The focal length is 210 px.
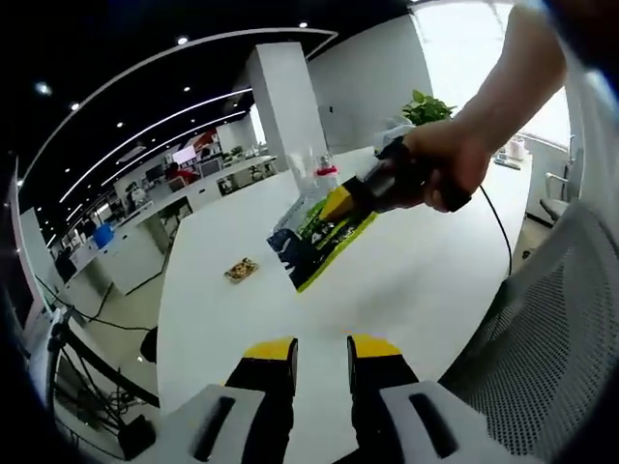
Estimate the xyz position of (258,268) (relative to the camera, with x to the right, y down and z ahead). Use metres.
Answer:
(-0.119, 0.048, 0.389)

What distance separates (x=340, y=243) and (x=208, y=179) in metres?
2.868

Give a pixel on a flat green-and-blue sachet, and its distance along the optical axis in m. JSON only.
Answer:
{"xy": [315, 237], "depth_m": 0.242}

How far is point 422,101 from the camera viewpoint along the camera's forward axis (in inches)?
32.89

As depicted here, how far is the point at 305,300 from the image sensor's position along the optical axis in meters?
0.293

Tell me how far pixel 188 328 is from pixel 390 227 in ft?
1.426

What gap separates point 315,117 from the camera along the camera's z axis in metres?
2.533

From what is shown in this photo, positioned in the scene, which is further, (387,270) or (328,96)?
(328,96)

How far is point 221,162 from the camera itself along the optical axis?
327.4 cm

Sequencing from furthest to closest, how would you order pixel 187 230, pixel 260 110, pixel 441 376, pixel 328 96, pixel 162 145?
pixel 162 145 → pixel 328 96 → pixel 260 110 → pixel 187 230 → pixel 441 376

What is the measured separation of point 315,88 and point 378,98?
1388 mm

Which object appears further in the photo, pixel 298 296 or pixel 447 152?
pixel 298 296

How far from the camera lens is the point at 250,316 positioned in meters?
0.286

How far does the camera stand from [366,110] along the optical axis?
251.2cm

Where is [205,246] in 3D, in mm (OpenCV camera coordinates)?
(-335, 9, 536)

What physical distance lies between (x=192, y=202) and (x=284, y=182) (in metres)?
1.594

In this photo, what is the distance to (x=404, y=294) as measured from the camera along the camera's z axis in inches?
10.22

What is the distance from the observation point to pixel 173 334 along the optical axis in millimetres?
268

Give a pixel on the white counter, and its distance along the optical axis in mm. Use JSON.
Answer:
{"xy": [406, 289], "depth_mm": 266}
